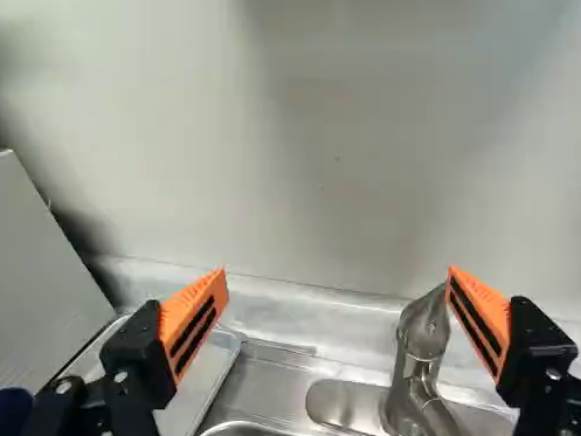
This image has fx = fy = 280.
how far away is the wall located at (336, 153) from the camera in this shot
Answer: 29.9 centimeters.
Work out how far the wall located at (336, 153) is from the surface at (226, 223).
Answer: 19.7 centimeters.
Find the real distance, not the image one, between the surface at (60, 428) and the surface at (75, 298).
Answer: 43.0 centimeters.
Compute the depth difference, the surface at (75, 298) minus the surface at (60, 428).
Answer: 35.7 centimeters.
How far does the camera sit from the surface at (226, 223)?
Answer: 41.5 centimeters.
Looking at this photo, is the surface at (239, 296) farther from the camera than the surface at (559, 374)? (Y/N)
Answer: Y.
